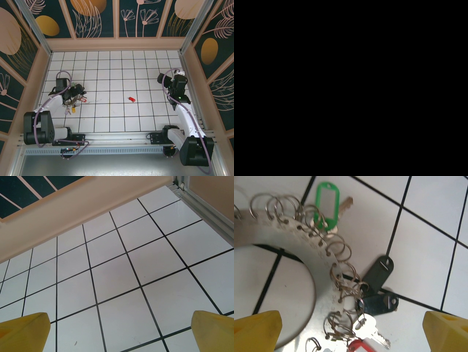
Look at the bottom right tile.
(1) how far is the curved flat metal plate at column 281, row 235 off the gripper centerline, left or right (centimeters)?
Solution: Just about 6.1 cm to the left.
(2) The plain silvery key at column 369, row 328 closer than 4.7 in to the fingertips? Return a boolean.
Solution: true
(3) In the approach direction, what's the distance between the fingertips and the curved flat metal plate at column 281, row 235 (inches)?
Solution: About 2.1 in, forward only.
